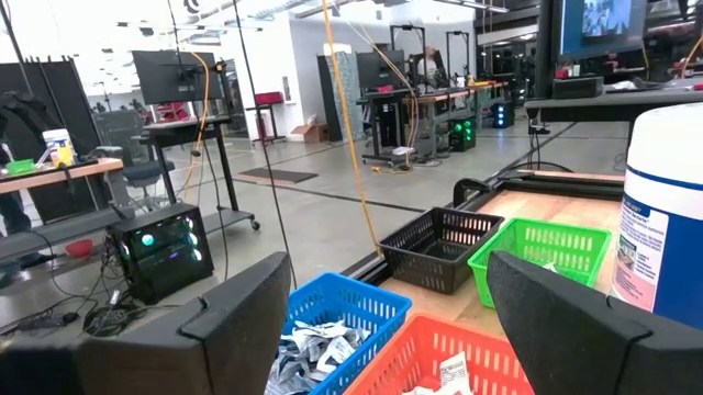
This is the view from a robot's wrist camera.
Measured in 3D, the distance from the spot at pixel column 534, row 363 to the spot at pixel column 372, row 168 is 3.73 metres.
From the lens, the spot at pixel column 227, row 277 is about 2.01 metres away.
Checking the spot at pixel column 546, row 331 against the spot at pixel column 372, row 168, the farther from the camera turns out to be the spot at pixel column 372, row 168.
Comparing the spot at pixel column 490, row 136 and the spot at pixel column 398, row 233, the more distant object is the spot at pixel column 490, row 136.
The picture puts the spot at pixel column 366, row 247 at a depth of 2.17 metres.
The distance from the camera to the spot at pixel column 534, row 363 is 0.08 metres.
